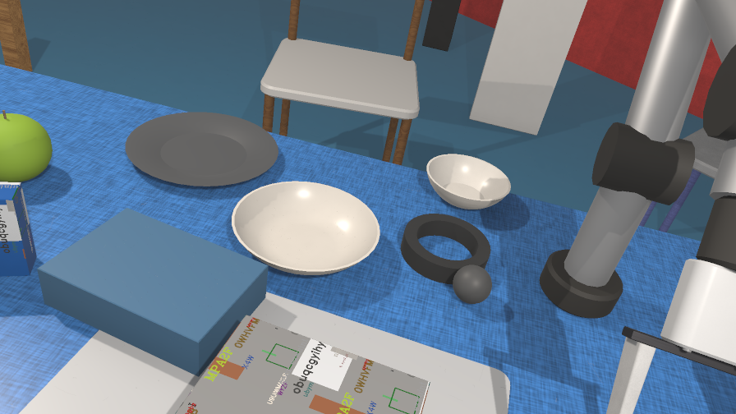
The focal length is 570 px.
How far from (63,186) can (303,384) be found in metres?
0.433

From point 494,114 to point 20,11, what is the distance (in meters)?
2.005

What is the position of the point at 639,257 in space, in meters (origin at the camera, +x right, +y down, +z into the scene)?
(0.366, 0.068, 0.767)

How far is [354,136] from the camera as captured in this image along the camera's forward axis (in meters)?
2.349

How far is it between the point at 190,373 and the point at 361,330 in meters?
0.169

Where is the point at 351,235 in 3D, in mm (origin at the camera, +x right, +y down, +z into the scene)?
(-20, 34, 684)

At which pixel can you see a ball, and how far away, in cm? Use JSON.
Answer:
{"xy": [472, 284], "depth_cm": 61.0}

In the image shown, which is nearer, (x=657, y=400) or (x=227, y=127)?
(x=657, y=400)

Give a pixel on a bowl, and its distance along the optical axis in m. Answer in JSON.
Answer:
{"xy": [305, 227], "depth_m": 0.692}

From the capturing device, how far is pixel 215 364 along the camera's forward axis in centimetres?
44.0

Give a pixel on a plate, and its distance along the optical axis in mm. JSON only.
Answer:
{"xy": [201, 149], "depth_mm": 800}

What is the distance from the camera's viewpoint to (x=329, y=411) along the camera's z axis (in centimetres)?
42.3

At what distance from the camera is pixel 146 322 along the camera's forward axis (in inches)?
19.14

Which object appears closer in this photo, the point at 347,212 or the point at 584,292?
the point at 584,292

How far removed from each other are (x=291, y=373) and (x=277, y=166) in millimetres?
410

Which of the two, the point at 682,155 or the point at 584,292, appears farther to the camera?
the point at 584,292

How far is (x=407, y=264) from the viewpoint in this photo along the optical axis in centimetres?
67.4

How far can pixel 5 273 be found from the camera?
0.554 meters

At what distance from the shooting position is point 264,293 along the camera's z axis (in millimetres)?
582

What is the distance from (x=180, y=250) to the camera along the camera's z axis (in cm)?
56.0
